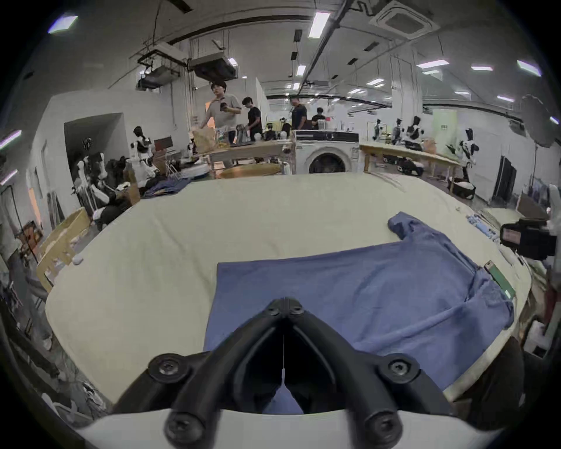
Looking at point (349, 135) and point (152, 275), the one further back is point (349, 135).
The camera is separated from point (242, 207) by 60 cm.
Point (196, 334) has a depth from the camera of 20 cm.
From the lens, point (165, 127) is about 405 cm away.
Point (141, 240) lies at roughly 42 cm from the camera.
Measured from the camera, point (403, 188) is 73 cm away.
